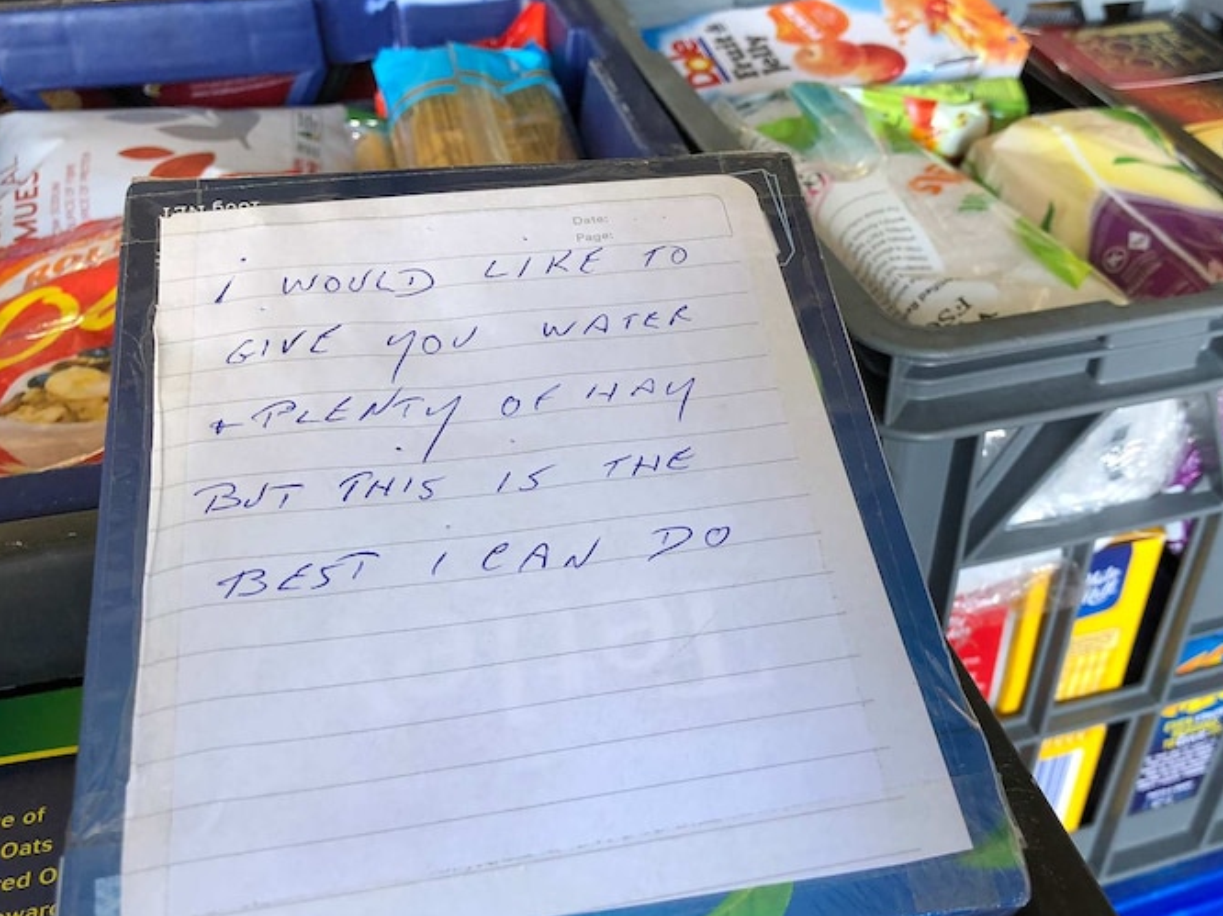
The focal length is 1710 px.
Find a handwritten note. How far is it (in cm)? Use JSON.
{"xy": [494, 580], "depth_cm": 39.7}
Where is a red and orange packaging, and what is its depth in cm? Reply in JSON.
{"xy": [849, 37], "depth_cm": 69.7}
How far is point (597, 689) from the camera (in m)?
0.388
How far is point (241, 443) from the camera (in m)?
0.405
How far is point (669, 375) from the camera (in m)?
0.430
